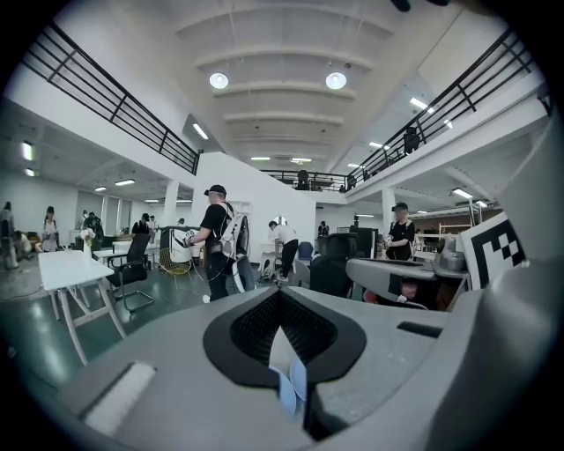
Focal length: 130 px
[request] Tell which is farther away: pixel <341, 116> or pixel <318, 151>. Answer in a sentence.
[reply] I'd go with pixel <318, 151>.
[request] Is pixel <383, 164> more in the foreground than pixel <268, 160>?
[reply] Yes.
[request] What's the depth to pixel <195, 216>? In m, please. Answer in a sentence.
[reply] Pixel <195, 216> sits about 3.71 m away.
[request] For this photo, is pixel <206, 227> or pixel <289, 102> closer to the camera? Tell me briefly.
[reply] Pixel <206, 227>, I think.
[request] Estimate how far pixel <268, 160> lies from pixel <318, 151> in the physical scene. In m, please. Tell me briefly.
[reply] Roughly 2.98 m in a straight line.
